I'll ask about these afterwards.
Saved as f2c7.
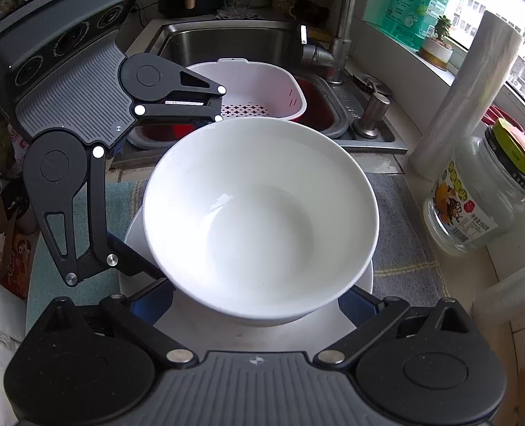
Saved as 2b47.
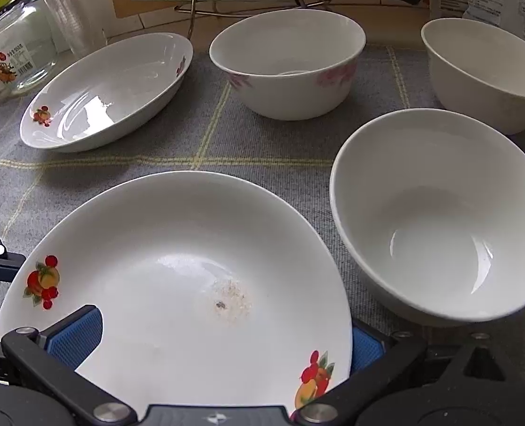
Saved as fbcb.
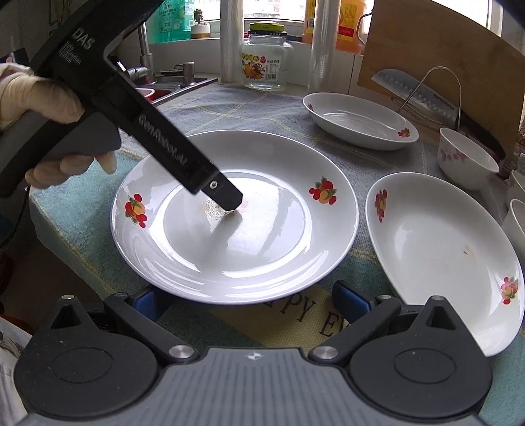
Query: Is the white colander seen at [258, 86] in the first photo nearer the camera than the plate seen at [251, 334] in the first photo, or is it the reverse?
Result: Looking at the white colander seen at [258, 86] in the first photo and the plate seen at [251, 334] in the first photo, the camera sits closer to the plate.
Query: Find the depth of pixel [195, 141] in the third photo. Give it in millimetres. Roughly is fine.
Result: Pixel [195, 141] in the third photo sits 223 mm from the camera.
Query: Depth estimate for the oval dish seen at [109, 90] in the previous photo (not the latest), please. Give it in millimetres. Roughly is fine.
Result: Along the camera's viewing axis, the oval dish seen at [109, 90] in the previous photo (not the latest) is 320 mm out.
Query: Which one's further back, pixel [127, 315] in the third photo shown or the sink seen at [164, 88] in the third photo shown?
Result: Between pixel [127, 315] in the third photo shown and the sink seen at [164, 88] in the third photo shown, the more distant from the lens is the sink seen at [164, 88] in the third photo shown.
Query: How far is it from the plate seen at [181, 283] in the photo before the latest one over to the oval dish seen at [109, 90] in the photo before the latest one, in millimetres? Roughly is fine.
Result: In the real scene, the plate seen at [181, 283] in the photo before the latest one and the oval dish seen at [109, 90] in the photo before the latest one are separated by 255 mm, point to point.
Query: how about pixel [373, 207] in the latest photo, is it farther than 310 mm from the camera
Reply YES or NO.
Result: NO
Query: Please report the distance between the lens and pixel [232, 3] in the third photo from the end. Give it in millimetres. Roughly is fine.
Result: Along the camera's viewing axis, pixel [232, 3] in the third photo from the end is 629 mm out.
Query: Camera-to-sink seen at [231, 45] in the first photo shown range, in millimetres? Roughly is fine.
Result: In camera coordinates, the sink seen at [231, 45] in the first photo shown has a depth of 655 mm.
